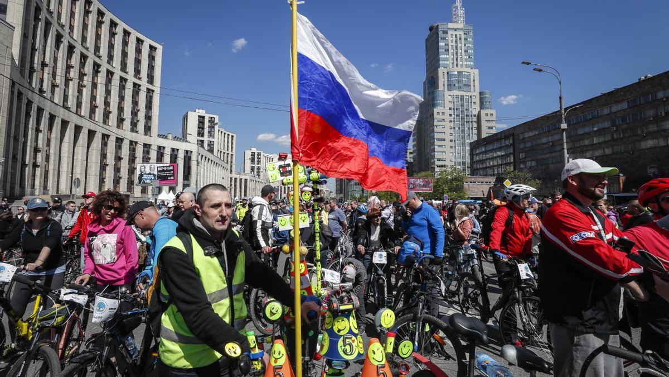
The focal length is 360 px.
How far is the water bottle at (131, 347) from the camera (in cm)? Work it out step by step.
Opposite edges: (127, 335), (134, 357)
Real span ≈ 21.3 cm
Apparent span = √((134 - 127)² + (357 - 335)²) = 23 px
Depth = focal length · real span / apparent span = 360 · 21.3 / 23 = 333.4 cm
